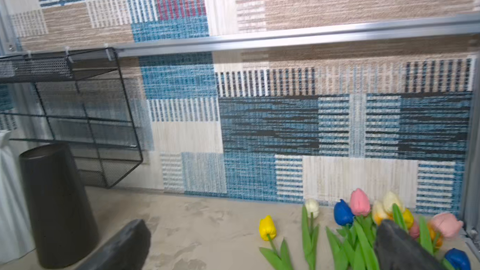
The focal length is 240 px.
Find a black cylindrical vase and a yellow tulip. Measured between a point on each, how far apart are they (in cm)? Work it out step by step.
Black cylindrical vase: pixel (65, 235), depth ~ 45.0 cm
Yellow tulip: pixel (266, 227), depth ~ 47.4 cm
Difference in the image plane ~ 38.3 cm
Depth difference = 47.4 - 45.0 = 2.4 cm
Distance = sqrt(difference in the image plane**2 + depth difference**2) = sqrt(38.3**2 + 2.4**2) = 38.4 cm
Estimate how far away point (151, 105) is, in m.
0.66
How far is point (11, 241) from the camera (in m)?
0.48
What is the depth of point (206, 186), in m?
0.67
